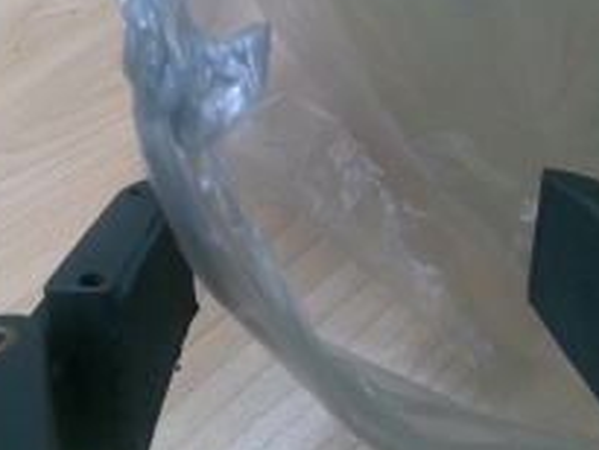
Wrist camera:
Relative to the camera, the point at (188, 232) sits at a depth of 9.5 centimetres.
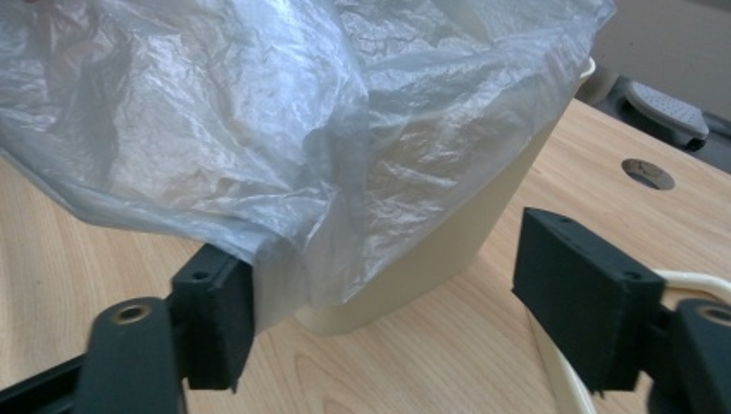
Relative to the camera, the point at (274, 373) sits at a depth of 19.6 centimetres.
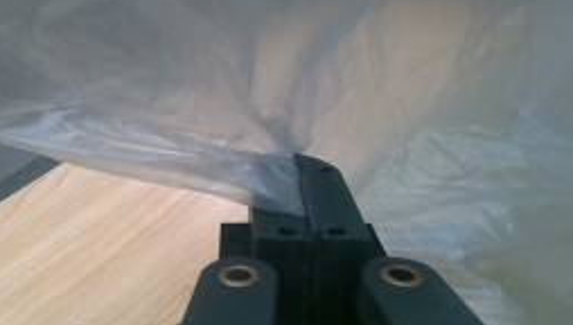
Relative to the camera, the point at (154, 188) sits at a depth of 36.8 centimetres.
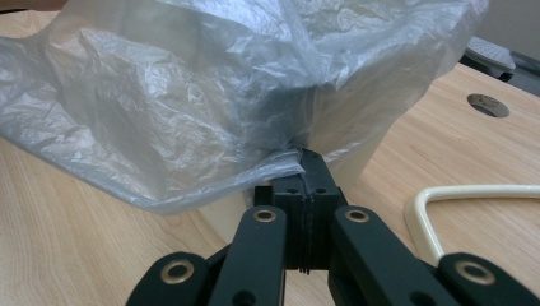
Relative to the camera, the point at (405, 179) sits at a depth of 25.4 centimetres.
